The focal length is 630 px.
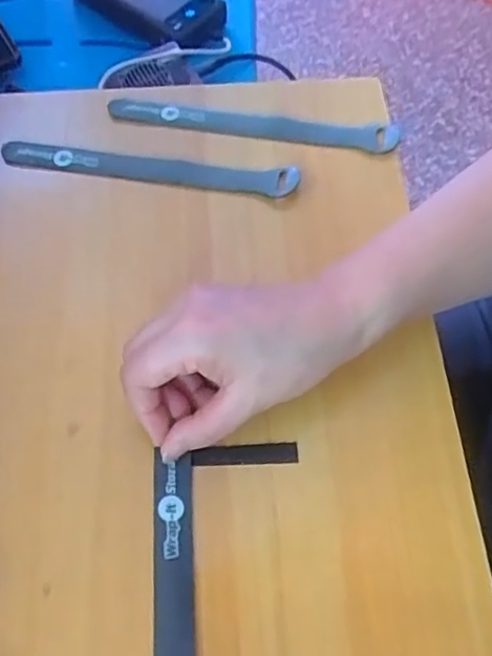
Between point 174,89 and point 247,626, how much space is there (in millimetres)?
361

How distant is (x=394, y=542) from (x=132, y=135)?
0.321 m

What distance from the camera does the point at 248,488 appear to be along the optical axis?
1.053 feet

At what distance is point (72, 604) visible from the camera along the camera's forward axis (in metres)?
0.293

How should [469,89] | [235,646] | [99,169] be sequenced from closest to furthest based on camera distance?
[235,646], [99,169], [469,89]

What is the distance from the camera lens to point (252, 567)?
0.304 meters

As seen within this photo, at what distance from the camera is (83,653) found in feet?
0.931

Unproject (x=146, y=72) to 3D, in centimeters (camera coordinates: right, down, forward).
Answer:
(-8.9, -22.6, 55.9)

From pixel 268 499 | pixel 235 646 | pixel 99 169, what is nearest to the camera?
pixel 235 646

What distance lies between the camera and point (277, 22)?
4.730 feet

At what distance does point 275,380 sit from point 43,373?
0.143m

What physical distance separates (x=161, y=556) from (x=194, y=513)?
2.6 cm

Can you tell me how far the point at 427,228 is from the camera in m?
0.333

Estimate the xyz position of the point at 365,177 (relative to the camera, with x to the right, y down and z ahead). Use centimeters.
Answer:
(8.1, -10.2, 43.0)

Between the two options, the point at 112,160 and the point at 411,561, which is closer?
the point at 411,561

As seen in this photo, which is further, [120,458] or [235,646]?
[120,458]

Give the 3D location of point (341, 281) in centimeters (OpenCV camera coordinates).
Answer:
(4.8, -2.3, 31.9)

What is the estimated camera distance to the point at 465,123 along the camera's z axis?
48.67 inches

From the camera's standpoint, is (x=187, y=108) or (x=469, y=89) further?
(x=469, y=89)

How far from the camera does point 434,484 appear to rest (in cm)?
32.0

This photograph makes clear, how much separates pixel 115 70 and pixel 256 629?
0.480 meters

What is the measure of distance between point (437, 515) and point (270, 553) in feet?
0.283

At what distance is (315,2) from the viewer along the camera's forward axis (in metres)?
1.498
